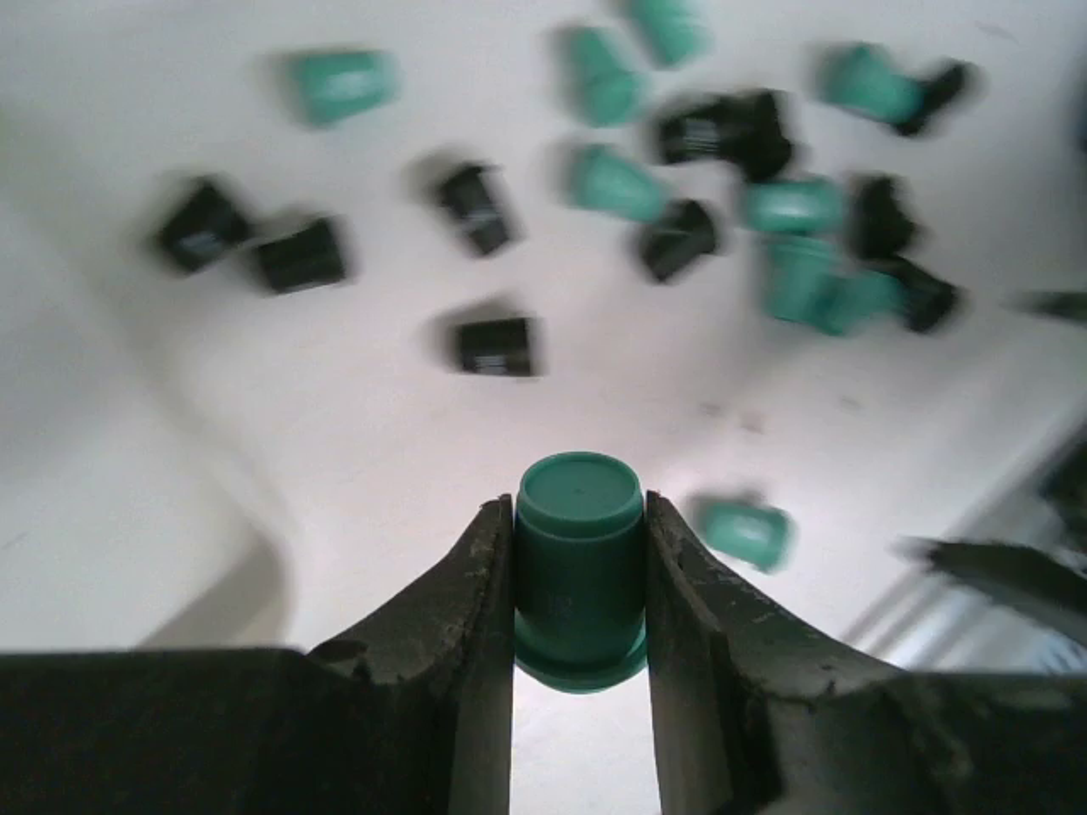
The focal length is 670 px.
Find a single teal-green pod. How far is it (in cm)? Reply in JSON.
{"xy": [578, 584], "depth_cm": 12.9}
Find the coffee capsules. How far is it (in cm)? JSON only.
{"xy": [681, 241], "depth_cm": 34.7}
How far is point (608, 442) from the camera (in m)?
0.368
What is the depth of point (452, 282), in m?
0.349
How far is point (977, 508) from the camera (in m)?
0.421
